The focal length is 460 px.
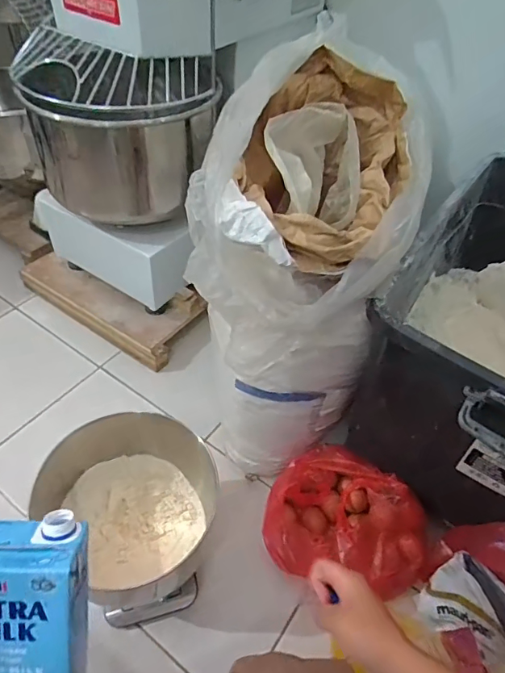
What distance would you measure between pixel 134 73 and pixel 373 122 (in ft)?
1.27

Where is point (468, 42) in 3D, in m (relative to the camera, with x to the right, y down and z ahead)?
(0.489, -0.667, 1.041)

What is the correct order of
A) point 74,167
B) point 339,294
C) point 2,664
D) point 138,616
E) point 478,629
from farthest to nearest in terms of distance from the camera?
1. point 74,167
2. point 138,616
3. point 478,629
4. point 339,294
5. point 2,664

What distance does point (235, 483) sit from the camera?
2.686 feet

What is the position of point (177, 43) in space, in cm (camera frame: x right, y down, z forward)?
(-12.2, -47.4, 74.4)

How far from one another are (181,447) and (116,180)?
1.723ft

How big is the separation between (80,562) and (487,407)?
45.3cm

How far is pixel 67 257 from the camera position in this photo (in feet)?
3.62

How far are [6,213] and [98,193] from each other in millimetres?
503

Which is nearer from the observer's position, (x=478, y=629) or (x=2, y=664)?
(x=2, y=664)

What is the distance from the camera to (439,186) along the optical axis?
1148 millimetres

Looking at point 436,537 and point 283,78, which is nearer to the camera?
point 283,78

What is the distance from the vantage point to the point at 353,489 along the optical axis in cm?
76.7

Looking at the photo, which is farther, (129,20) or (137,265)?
(137,265)

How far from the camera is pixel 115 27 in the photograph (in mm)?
744

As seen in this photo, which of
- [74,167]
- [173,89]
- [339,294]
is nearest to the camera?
[339,294]

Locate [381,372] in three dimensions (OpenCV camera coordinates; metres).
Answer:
(0.194, 0.054, 0.686)

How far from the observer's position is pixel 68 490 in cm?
68.0

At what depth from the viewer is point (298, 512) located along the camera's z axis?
0.77 metres

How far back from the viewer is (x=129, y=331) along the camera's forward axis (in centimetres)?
102.0

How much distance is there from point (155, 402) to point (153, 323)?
179mm

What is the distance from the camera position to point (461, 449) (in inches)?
25.28

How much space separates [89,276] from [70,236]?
10.1 centimetres
